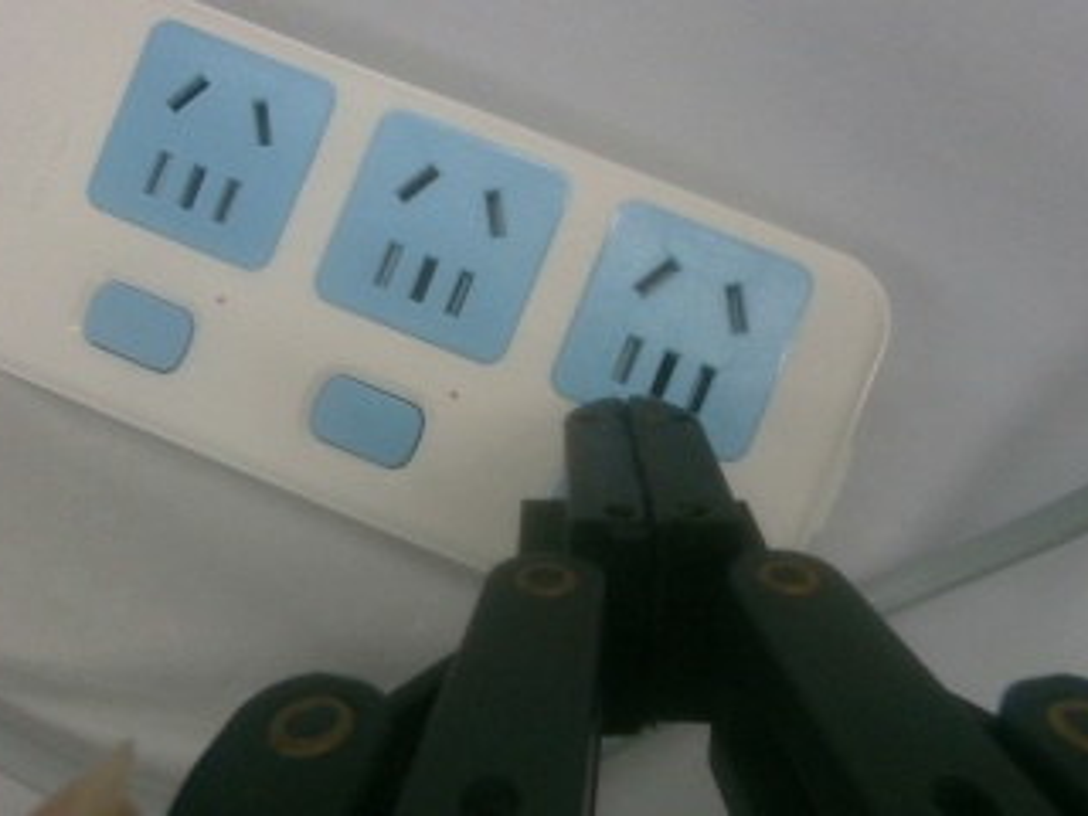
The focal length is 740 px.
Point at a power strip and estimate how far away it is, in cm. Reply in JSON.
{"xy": [239, 239], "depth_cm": 12.0}
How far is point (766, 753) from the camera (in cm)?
6.4
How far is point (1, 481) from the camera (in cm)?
15.1
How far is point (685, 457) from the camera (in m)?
0.085
